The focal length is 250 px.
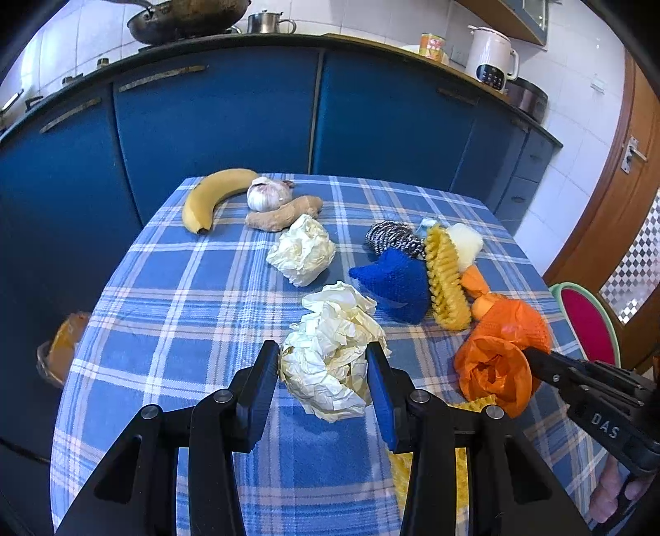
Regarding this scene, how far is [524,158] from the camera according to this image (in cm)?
70.3

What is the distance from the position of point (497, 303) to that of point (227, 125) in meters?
0.47

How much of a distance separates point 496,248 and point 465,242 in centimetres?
9.7

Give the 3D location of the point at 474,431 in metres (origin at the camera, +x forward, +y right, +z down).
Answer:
(0.061, 0.048, 0.048)

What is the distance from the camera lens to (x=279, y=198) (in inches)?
10.96

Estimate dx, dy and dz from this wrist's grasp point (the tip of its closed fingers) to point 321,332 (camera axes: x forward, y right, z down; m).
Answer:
(-0.028, -0.001, -0.014)

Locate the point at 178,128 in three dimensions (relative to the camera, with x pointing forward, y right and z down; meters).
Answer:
(0.331, -0.255, -0.270)

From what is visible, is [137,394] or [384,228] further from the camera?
[384,228]

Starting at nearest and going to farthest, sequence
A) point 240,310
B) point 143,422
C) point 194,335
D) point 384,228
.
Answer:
1. point 143,422
2. point 194,335
3. point 240,310
4. point 384,228

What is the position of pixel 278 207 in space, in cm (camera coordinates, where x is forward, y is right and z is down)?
(28.0, -5.2, -8.5)

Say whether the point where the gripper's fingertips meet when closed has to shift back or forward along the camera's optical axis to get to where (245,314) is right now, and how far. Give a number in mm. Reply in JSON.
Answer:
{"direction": "forward", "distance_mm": 63}

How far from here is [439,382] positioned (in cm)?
16.6

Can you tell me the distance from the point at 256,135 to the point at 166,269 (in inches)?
12.72

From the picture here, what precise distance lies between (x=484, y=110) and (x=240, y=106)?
658 millimetres

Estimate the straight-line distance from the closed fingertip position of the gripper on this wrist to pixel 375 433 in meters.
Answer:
0.07

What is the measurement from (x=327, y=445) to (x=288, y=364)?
76 millimetres

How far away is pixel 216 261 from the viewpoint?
0.759 feet

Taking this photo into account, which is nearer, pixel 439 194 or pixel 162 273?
pixel 162 273

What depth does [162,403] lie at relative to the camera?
13.3cm

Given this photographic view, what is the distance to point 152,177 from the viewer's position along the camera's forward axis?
370 millimetres

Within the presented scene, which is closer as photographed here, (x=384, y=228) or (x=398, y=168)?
(x=384, y=228)

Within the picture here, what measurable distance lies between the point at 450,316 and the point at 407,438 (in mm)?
132

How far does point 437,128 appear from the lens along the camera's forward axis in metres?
0.52

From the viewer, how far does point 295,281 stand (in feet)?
0.66

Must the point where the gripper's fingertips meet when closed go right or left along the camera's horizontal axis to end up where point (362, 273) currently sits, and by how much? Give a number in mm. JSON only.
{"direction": "right", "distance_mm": 28}

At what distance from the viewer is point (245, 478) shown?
0.11 metres

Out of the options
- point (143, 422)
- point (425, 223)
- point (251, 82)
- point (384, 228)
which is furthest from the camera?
point (251, 82)
